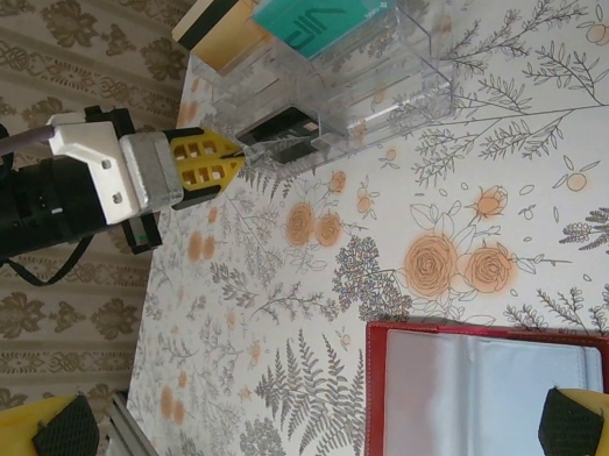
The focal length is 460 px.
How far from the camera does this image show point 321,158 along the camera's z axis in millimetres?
395

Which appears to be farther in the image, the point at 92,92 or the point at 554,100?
the point at 92,92

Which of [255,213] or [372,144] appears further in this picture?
[255,213]

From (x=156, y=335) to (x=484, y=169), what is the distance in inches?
20.31

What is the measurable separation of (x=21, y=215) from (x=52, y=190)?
2.4cm

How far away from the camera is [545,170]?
24.0cm

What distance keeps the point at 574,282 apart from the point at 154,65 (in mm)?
693

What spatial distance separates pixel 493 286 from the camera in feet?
0.833

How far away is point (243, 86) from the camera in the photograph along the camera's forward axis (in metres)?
0.389

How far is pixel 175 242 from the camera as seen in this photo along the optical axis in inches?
24.77

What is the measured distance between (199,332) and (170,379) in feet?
0.321

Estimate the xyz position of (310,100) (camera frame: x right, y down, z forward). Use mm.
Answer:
(5, -99, 355)

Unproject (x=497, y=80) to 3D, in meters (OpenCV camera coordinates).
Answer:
(0.116, -0.089, 0.272)

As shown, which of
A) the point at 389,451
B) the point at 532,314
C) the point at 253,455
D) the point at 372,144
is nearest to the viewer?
the point at 532,314

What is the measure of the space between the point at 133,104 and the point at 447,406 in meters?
0.651

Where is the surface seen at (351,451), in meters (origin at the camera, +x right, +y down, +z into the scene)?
(0.033, 0.160, 0.318)

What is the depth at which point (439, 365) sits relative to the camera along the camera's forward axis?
26.0 centimetres

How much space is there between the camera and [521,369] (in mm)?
225

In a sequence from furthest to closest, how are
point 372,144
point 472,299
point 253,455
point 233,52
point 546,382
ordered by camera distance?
point 253,455 > point 233,52 > point 372,144 > point 472,299 > point 546,382

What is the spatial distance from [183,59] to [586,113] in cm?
66.8

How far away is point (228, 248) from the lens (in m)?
0.504

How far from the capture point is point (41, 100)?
25.36 inches
